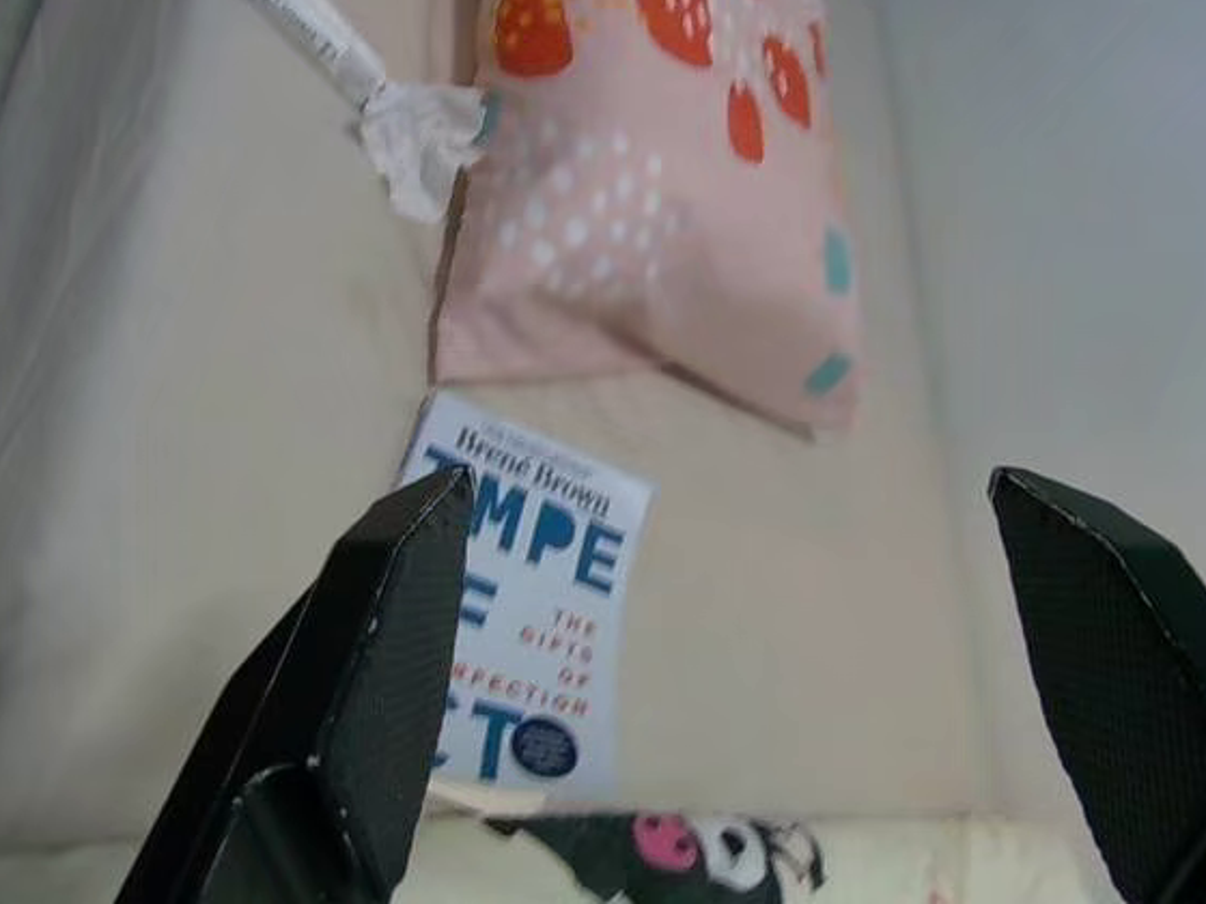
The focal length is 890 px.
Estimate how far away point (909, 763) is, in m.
0.807
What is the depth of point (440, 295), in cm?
54.4
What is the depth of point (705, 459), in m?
0.701
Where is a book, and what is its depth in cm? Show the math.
Pixel: (522, 614)
Edges: (485, 808), (531, 432)
Size in the image = sqrt((531 - 485)^2 + (808 - 432)^2) = 379 px
Real size: about 20.8 cm
Distance from the camera = focal length * real size / size in the image = 890 * 20.8 / 379 = 48.8 cm
